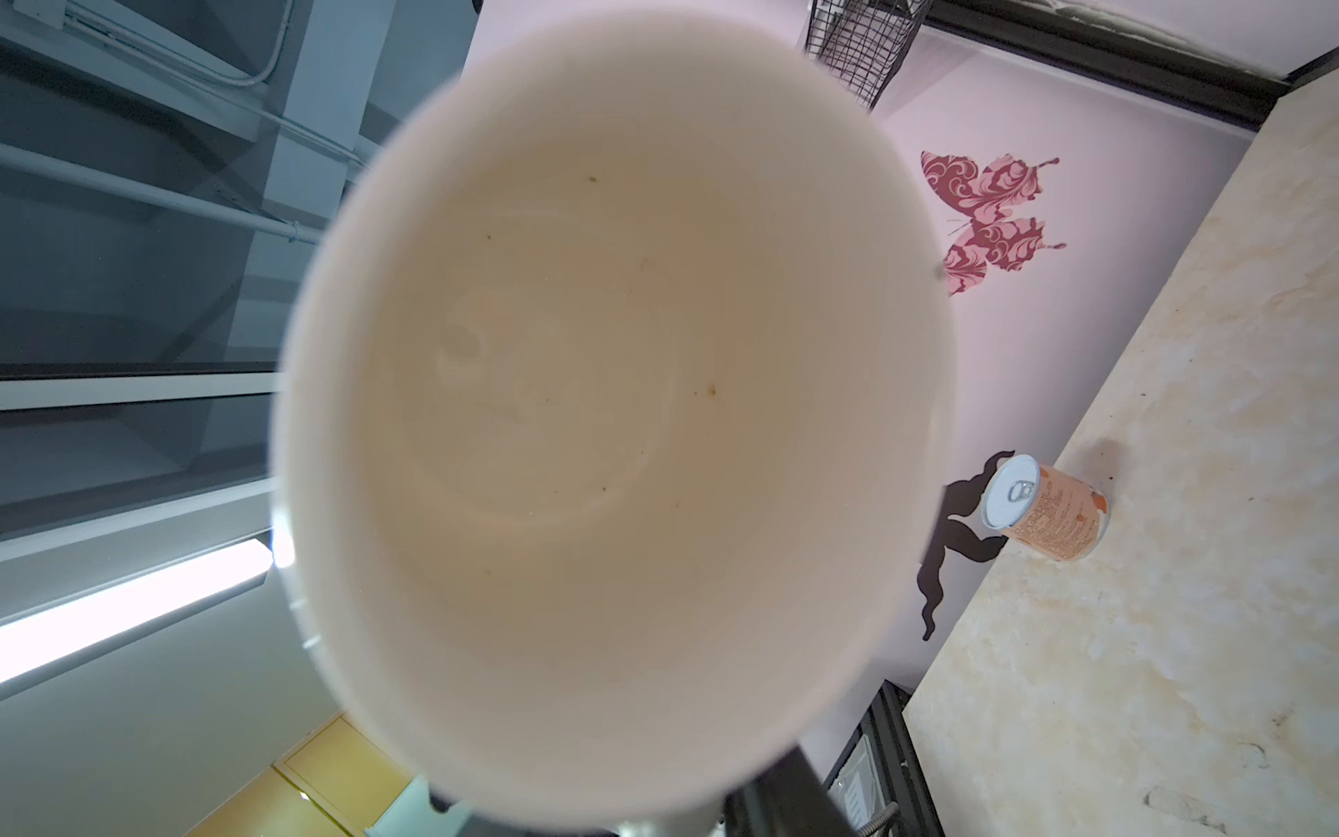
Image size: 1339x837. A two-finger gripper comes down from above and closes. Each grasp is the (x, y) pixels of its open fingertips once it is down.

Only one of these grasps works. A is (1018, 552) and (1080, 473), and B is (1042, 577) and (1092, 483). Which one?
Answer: A

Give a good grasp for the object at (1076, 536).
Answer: [[1014, 550], [1065, 464]]

